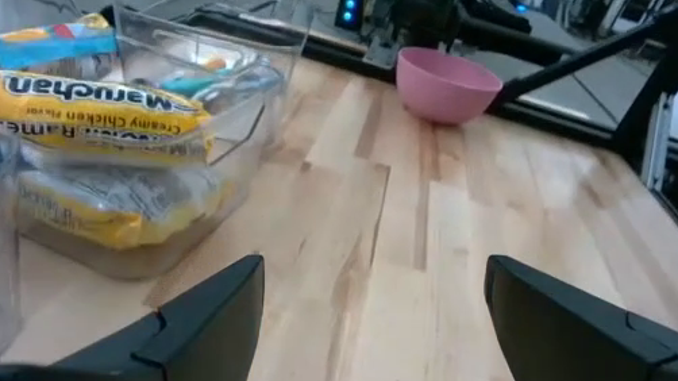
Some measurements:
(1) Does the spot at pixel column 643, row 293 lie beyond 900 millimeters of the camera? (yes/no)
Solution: No.
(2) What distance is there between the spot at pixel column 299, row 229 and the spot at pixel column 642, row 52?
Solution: 662 millimeters.
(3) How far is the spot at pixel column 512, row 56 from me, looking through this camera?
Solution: 1127 millimeters.
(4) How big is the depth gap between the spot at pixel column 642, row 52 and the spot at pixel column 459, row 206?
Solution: 247 millimeters.
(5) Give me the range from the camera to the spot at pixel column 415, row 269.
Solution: 343 millimeters.
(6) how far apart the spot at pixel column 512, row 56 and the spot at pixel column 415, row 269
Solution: 964 millimeters.
